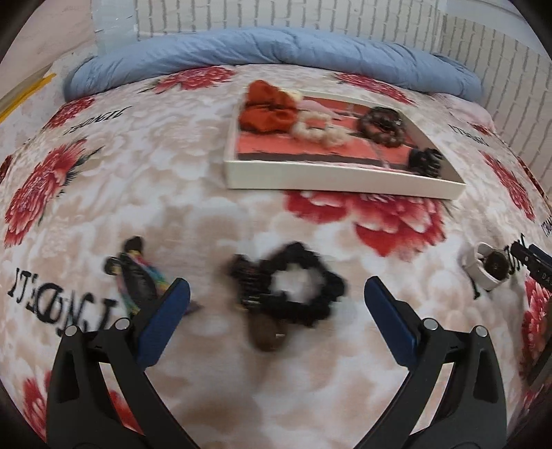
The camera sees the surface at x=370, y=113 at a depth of 340 millimeters.
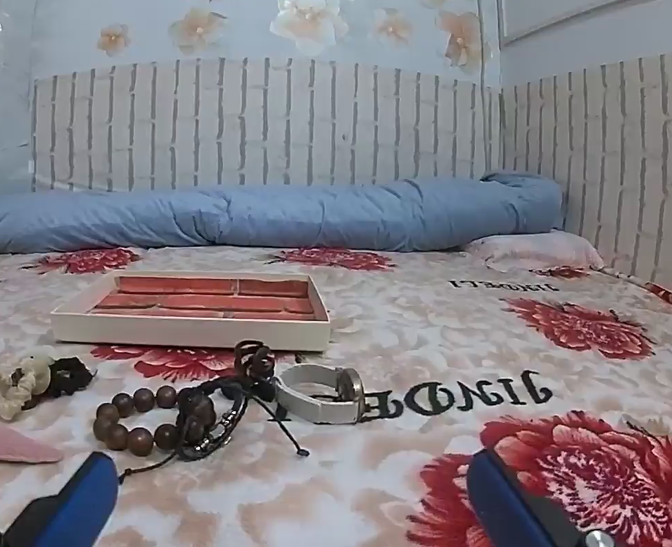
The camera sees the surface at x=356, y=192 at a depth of 1222 millimeters.
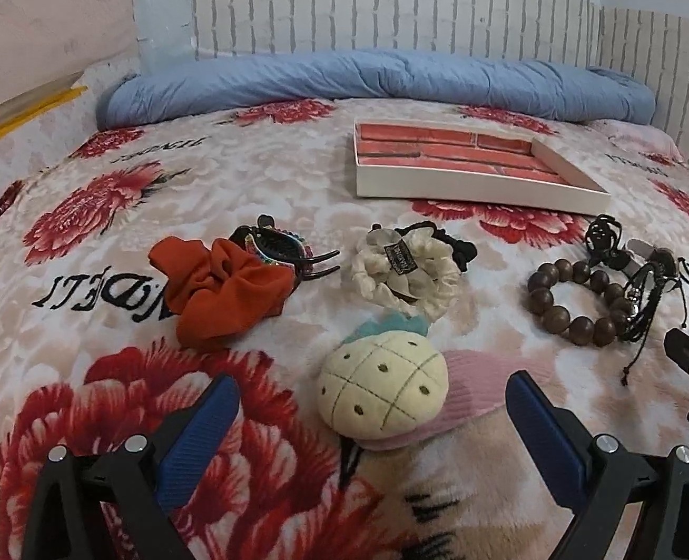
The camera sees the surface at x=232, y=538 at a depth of 99 millimeters.
